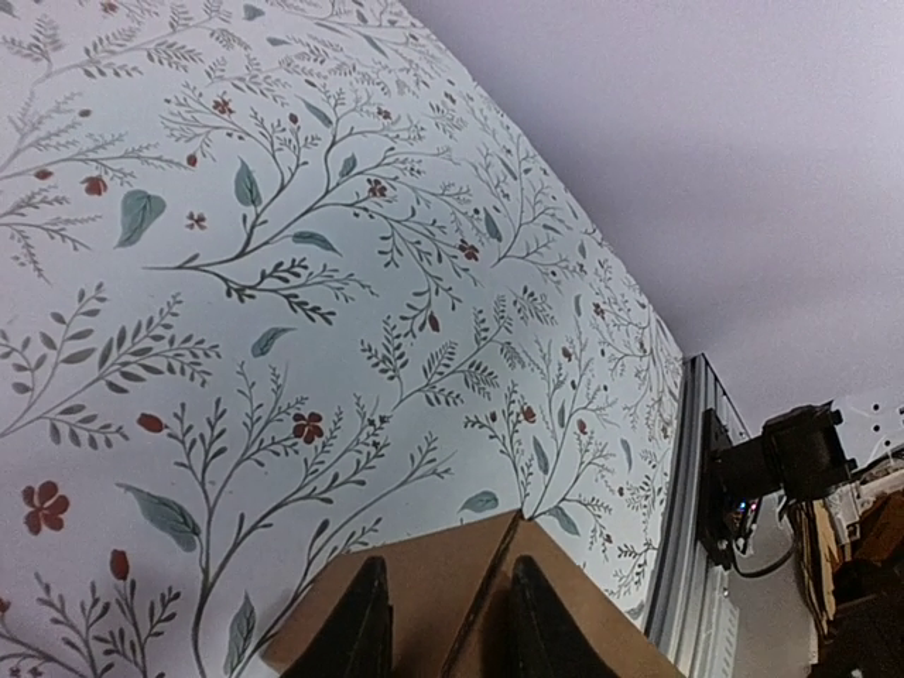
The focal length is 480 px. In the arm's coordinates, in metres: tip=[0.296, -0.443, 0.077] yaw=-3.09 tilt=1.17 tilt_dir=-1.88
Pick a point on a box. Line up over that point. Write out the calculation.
Box: at (449, 575)
Going straight down, the gripper lands at: (430, 582)
Offset right in the picture ≈ 0.007 m
Offset up in the picture ≈ 0.002 m
Picture right, in the arm's axes = (cos(yaw), sin(yaw)) = (cos(-3.09), sin(-3.09)) = (-0.999, -0.052)
Picture up, in the arm's axes = (-sin(yaw), cos(yaw)) = (0.052, -0.999)
Move = offset right × picture right + offset up × picture up = 0.007 × (-0.999, -0.052) + 0.002 × (0.052, -0.999) = (-0.007, -0.002) m
Goal = tip + move = (0.296, -0.443) + (-0.007, -0.002) = (0.289, -0.445) m
Length of the move = √((-0.007)² + (-0.002)²) = 0.007 m
Lined up to begin with (within 0.02 m)? 0.007 < 0.02, so yes
